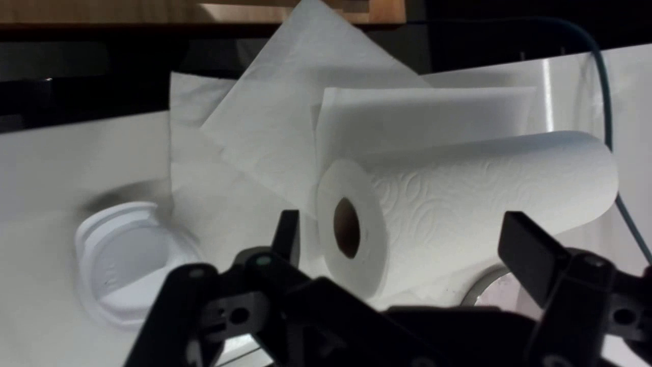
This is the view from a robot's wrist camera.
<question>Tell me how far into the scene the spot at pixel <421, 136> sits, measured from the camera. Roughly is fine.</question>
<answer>Around 38 centimeters.</answer>
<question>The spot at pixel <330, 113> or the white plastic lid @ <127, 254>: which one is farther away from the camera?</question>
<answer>The spot at pixel <330, 113> is deeper.</answer>
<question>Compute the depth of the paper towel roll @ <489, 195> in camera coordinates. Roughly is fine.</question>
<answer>Close to 28 centimeters.</answer>
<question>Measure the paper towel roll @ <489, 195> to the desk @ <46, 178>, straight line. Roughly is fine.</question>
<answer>Close to 31 centimeters.</answer>
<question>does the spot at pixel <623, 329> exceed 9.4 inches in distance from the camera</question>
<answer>nope</answer>
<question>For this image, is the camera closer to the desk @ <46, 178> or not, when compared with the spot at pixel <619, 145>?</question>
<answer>yep</answer>
